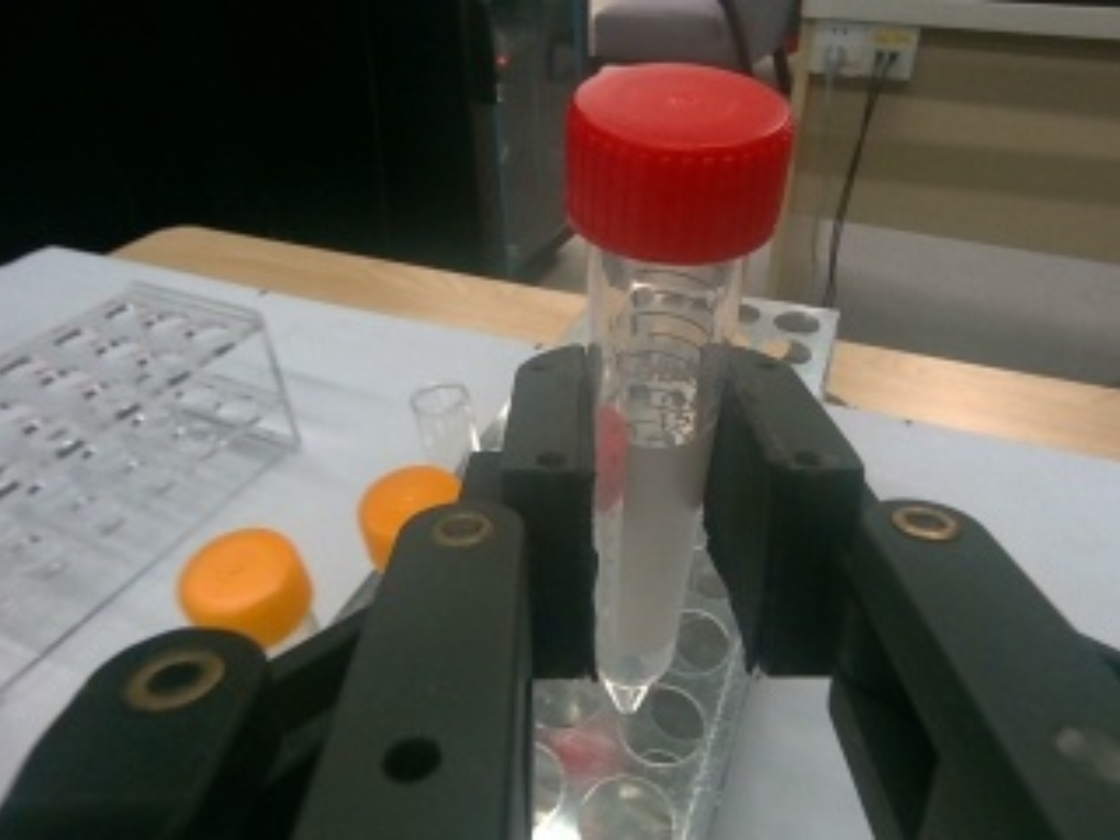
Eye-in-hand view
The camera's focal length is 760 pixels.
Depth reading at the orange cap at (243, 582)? 5in
